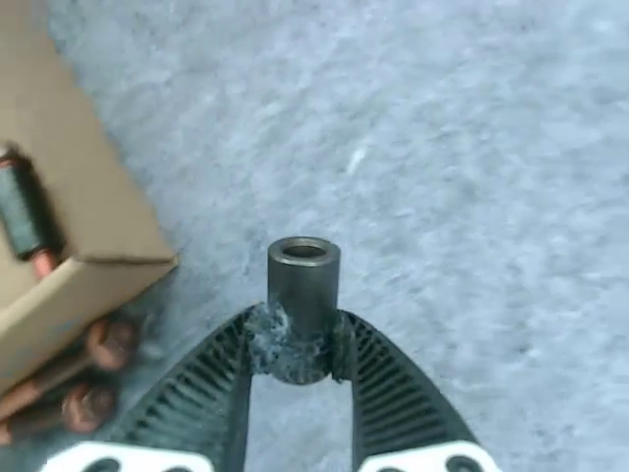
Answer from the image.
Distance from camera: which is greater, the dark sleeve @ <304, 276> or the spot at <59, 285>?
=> the spot at <59, 285>
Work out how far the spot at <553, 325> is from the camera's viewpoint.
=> about 14.6 cm
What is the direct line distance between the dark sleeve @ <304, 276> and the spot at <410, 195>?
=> about 6.8 cm
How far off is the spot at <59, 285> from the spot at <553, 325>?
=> about 15.5 cm
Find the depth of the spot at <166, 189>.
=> about 17.8 cm
